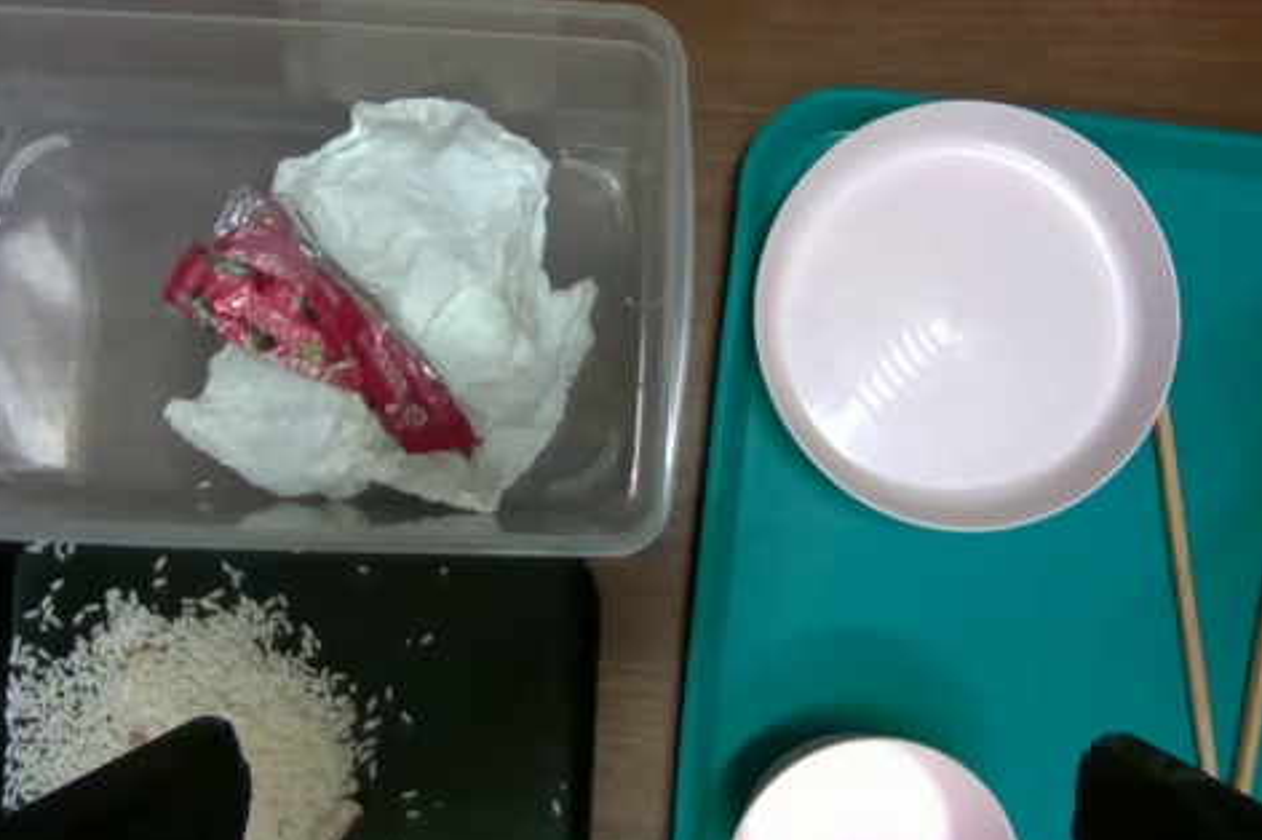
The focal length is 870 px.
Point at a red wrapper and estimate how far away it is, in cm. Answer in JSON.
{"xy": [268, 295], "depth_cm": 34.8}
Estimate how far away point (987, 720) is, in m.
0.393
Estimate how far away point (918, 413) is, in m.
0.391
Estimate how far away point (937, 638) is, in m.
0.393
